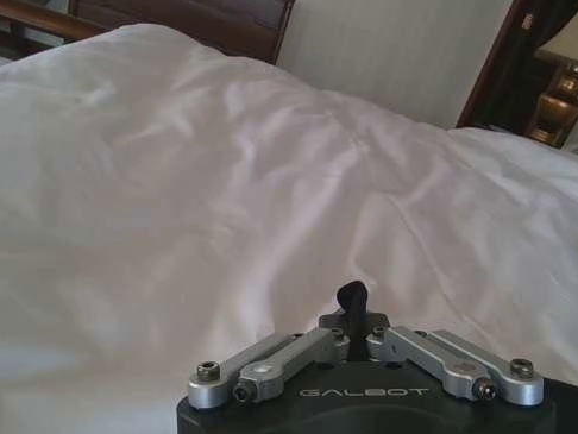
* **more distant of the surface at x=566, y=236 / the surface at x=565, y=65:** the surface at x=565, y=65
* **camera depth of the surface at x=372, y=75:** 3.4m
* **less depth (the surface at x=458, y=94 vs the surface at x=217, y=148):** the surface at x=217, y=148
